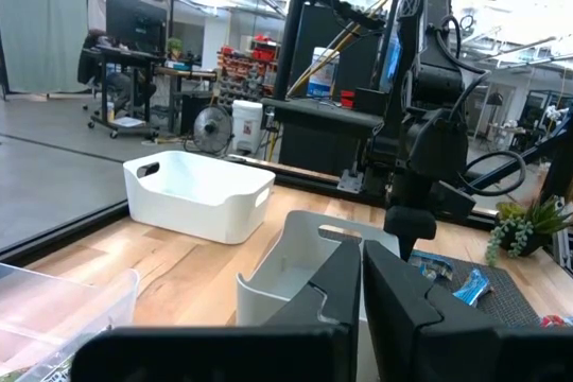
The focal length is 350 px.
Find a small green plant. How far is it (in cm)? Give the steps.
Pixel: (540, 219)
Edges: (489, 240), (558, 200)
Size in the image = sqrt((558 - 489)^2 + (240 - 200)^2) = 80 px
True size ≈ 18.5 cm
Distance from the camera = focal length * true size / size in the image = 350 * 18.5 / 80 = 80.9 cm
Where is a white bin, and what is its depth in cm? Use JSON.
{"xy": [189, 211], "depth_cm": 59.1}
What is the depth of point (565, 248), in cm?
77.4
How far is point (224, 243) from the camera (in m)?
0.60
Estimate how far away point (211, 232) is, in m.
0.60
